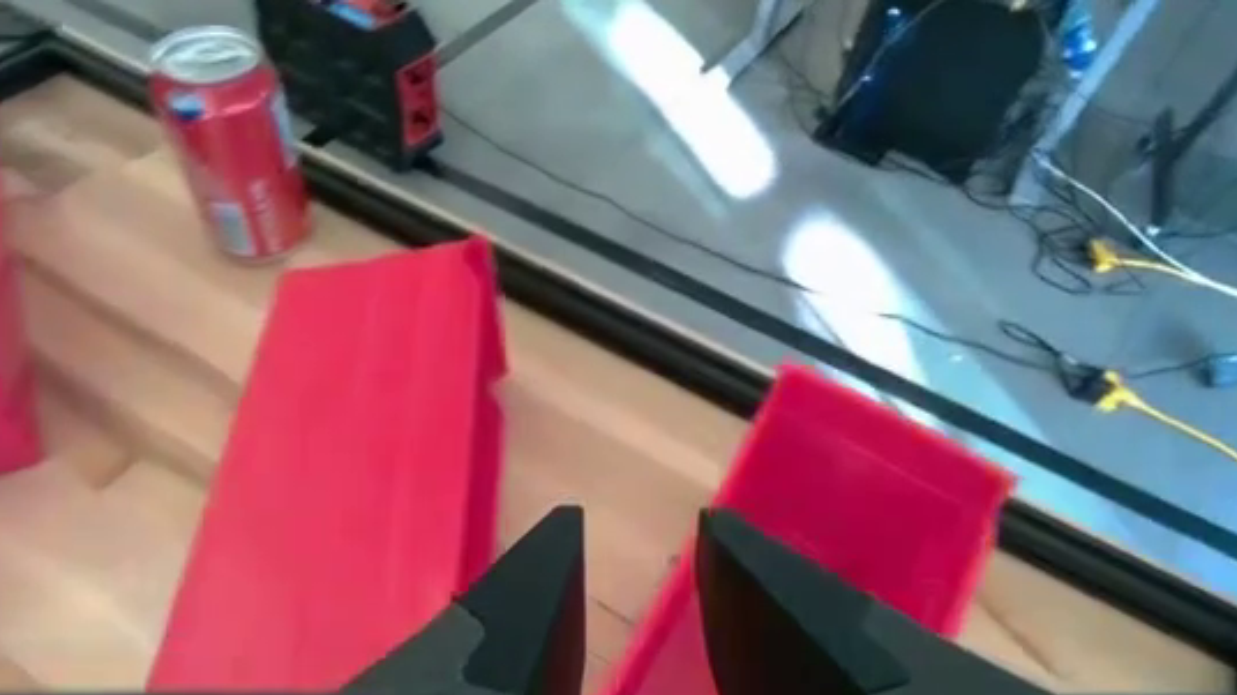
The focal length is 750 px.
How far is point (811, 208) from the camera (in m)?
2.14
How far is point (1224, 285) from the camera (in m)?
2.10
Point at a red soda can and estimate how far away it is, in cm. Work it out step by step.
Location: (218, 95)
Edge pixels: (181, 164), (287, 117)
Size in pixels = √((287 − 181)² + (164 − 117)²) = 116 px
Actual size ≈ 6.3 cm
Depth = focal length × actual size ÷ size in pixels = 750 × 6.3 ÷ 116 = 40.7 cm
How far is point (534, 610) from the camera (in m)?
0.07
